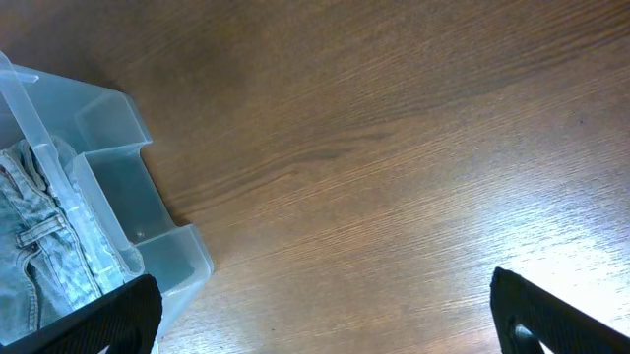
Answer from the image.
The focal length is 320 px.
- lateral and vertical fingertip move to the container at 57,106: 25.1 centimeters left and 0.4 centimeters up
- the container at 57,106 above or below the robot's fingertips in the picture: above
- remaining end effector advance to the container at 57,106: 23.7 centimeters
